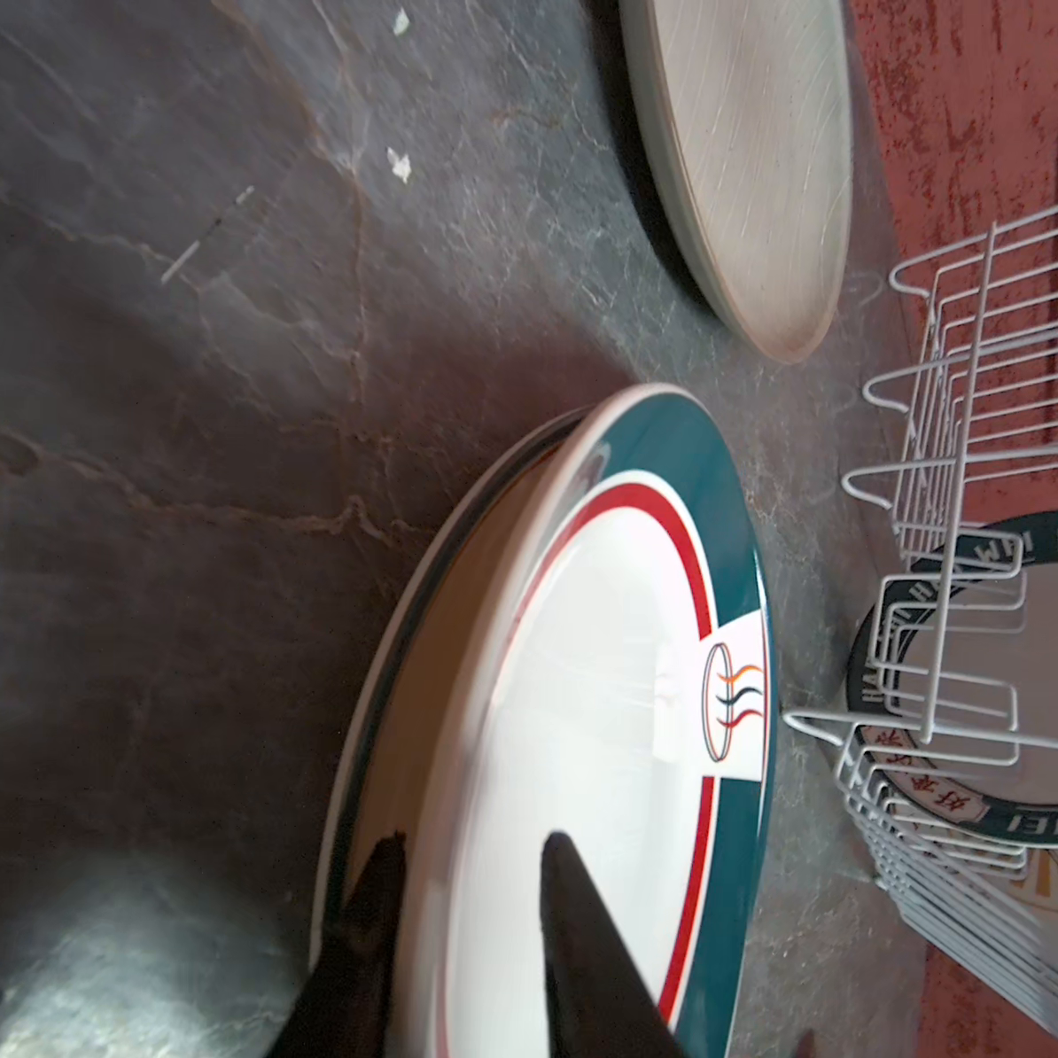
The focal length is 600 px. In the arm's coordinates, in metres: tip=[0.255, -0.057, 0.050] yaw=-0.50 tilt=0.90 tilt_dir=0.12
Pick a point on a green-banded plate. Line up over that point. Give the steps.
Green-banded plate: at (597, 737)
Going straight down, the gripper lands at: (337, 789)
Gap right in the image: about 0.075 m
Gap up in the image: about -0.004 m
Image right, in the arm's axes = (cos(yaw), sin(yaw)) = (cos(-0.50), sin(-0.50)) = (0.878, -0.479)
Image up, in the arm's axes = (-sin(yaw), cos(yaw)) = (0.479, 0.878)
Move = gap right * image right + gap up * image up = 0.075 * (0.878, -0.479) + (-0.004) * (0.479, 0.878) = (0.064, -0.039) m
Target = tip + move = (0.255, -0.057) + (0.064, -0.039) = (0.319, -0.096) m
Length of the move = sqrt(0.064^2 + (-0.039)^2) = 0.075 m
Lined up to begin with (within 0.02 m)? 0.075 >= 0.02, so no
